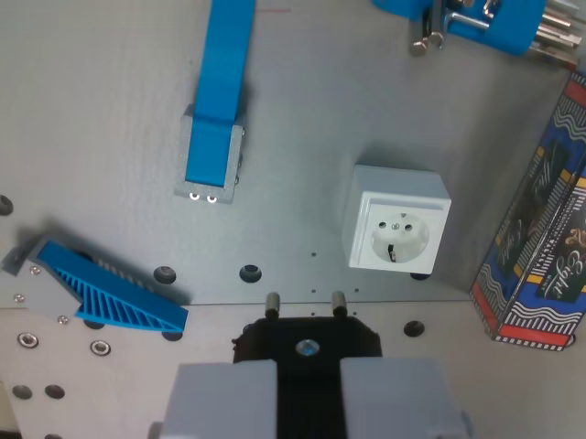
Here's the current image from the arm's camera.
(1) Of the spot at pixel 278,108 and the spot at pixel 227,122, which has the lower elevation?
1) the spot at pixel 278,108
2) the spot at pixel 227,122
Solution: 1
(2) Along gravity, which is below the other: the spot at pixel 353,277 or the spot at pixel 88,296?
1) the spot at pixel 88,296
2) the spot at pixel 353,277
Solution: 2
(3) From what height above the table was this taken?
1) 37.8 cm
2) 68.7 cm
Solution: 1
